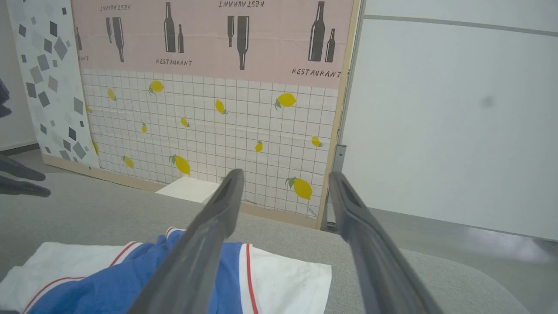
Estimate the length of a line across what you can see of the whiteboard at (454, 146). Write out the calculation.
Physical span: about 80.6 cm
Edge pixels: (446, 220), (468, 27)
Apparent span = sqrt((468 - 446)^2 + (220 - 27)^2) = 194 px
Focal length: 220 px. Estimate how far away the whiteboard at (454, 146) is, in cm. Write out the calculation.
Depth = focal length * physical span / apparent span = 220 * 80.6 / 194 = 91.4 cm
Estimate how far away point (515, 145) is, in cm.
82.1
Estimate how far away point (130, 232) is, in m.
0.351
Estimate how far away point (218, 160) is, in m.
0.989
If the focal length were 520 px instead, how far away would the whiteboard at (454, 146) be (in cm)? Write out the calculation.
Depth = focal length * physical span / apparent span = 520 * 80.6 / 194 = 216.0 cm
